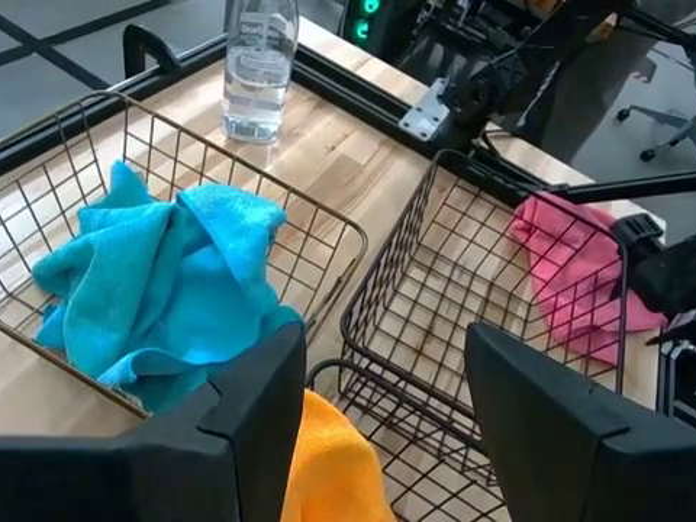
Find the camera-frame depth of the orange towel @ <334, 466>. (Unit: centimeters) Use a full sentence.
Relative to the camera, the orange towel @ <334, 466> sits at a depth of 25.5 cm.
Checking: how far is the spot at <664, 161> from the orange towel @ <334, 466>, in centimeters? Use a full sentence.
The 3D distance between the spot at <664, 161> and the orange towel @ <334, 466> comes to 316.4 cm.
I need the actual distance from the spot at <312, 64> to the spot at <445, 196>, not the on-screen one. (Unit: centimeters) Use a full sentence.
Measured point to point, the spot at <312, 64> and the spot at <445, 196> are 31.3 cm apart.
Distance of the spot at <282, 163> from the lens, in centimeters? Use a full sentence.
Along the camera's viewing axis, the spot at <282, 163> is 61.0 cm out.
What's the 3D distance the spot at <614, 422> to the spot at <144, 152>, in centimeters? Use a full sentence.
The distance separating the spot at <614, 422> and the spot at <144, 152> is roughly 58.6 cm.
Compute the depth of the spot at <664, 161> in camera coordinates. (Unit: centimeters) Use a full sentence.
Along the camera's viewing axis, the spot at <664, 161> is 272.1 cm out.
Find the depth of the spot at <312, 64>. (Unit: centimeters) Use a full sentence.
Along the camera's viewing axis, the spot at <312, 64> is 75.6 cm out.
